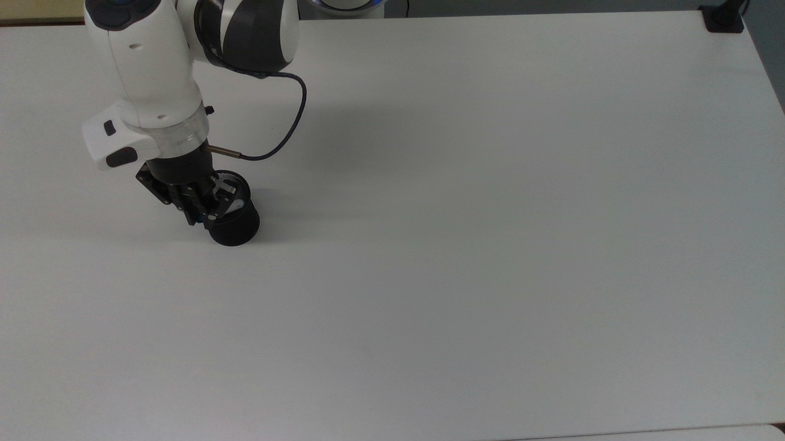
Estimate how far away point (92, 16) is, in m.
0.48
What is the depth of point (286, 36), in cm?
57.0
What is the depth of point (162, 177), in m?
0.65
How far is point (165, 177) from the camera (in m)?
0.64
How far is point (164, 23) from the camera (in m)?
0.50
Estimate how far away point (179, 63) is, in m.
0.53
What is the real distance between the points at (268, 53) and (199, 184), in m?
0.21
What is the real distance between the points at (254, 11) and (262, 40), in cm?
2.8
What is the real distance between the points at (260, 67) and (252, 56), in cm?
1.7
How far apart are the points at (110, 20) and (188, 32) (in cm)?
9.5
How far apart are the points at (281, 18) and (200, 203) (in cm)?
27.5
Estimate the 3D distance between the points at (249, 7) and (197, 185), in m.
0.24
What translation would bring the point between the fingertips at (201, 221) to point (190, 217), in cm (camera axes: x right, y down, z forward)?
-1.0, -0.6, -1.5
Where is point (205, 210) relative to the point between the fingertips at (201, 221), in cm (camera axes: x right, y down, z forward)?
2.2, -1.5, -5.0
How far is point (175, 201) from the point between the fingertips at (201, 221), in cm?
5.9
